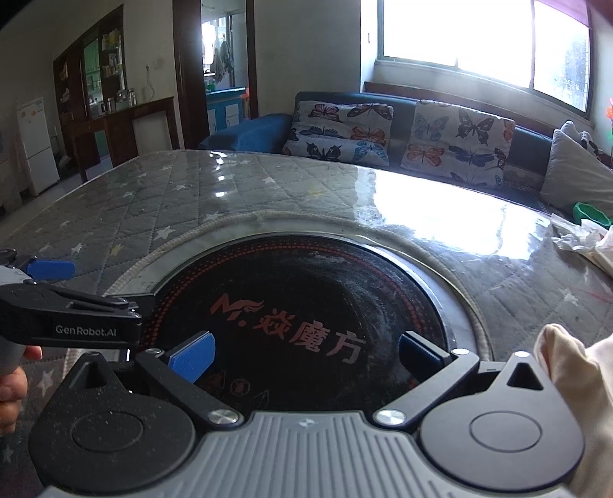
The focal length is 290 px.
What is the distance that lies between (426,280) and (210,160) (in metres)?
0.439

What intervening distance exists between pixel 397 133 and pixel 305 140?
557mm

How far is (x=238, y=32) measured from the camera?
9.322ft

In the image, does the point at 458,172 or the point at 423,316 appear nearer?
the point at 423,316

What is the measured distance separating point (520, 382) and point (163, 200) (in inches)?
16.24

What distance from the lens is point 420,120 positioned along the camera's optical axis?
4.450 feet

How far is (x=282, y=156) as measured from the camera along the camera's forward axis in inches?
19.04

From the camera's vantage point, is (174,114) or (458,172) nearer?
(458,172)

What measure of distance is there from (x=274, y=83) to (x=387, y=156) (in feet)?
3.302

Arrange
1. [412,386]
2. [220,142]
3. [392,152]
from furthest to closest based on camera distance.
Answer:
[392,152]
[220,142]
[412,386]

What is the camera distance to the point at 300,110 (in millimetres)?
1583

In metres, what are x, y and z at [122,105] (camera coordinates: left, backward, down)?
(1.793, -2.010, -1.556)

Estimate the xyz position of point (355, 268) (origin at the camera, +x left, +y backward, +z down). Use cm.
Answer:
(-4.0, -23.3, 0.3)

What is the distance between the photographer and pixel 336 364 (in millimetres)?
162

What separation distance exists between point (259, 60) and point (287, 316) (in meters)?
2.109

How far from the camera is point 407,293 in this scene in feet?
0.687

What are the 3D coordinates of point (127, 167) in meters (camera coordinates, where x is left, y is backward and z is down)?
(0.404, -0.522, -0.221)

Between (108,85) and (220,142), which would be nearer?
(220,142)

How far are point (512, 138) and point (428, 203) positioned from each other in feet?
4.700

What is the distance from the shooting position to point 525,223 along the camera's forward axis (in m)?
0.303

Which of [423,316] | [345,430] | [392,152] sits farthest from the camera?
[392,152]

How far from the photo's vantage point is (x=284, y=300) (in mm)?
206

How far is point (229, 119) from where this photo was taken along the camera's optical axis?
2999mm
